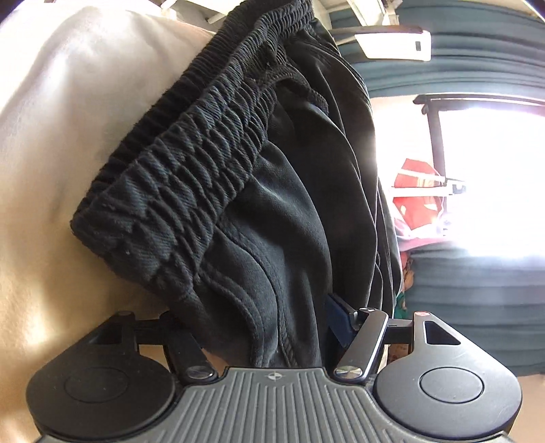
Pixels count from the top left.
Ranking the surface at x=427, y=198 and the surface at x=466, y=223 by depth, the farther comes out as the surface at x=466, y=223.
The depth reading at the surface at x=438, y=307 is 1.7 metres.
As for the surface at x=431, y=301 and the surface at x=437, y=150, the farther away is the surface at x=431, y=301.
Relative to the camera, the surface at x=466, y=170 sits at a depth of 1.5 metres.
